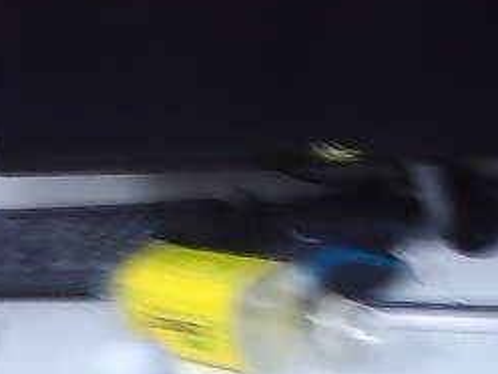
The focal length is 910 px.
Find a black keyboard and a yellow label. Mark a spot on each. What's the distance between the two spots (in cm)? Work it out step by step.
Black keyboard: pixel (45, 252), depth ≈ 65.0 cm
Yellow label: pixel (177, 292), depth ≈ 50.6 cm
Difference in the image plane ≈ 12.5 cm
Depth difference = 65.0 − 50.6 = 14.4 cm
Distance = √(difference in the image plane² + depth difference²) = √(12.5² + 14.4²) = 19.1 cm
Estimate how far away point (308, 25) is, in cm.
52.7
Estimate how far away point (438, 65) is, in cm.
51.5
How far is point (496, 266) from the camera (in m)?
0.587
